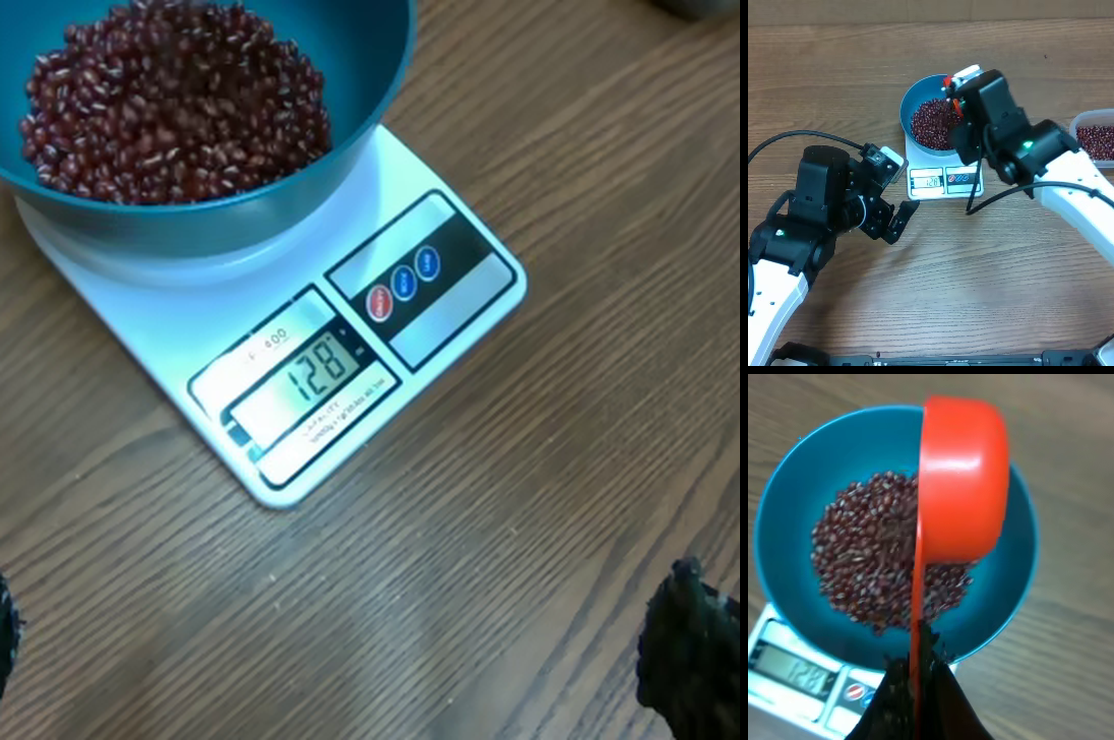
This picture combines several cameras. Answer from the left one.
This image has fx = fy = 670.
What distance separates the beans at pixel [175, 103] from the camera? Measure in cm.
25.6 cm.
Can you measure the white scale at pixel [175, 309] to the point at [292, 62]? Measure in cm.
11.5 cm.
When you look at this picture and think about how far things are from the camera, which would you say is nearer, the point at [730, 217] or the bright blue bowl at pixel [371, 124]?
The bright blue bowl at pixel [371, 124].
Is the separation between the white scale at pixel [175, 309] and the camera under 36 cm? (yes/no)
Yes.
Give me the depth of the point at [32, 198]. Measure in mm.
196 mm.
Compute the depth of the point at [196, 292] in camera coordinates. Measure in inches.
10.5 in.
